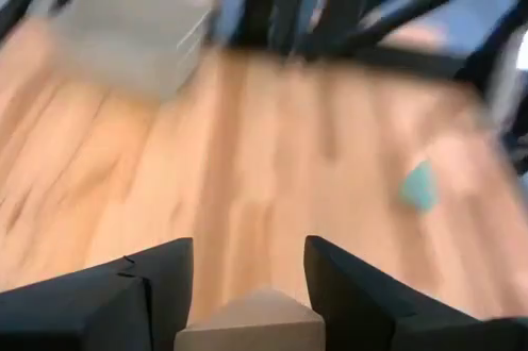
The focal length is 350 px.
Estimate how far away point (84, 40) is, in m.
0.509
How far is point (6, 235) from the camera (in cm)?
32.6
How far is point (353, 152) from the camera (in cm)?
45.0
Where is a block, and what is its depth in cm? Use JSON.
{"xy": [257, 344], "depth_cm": 8.4}
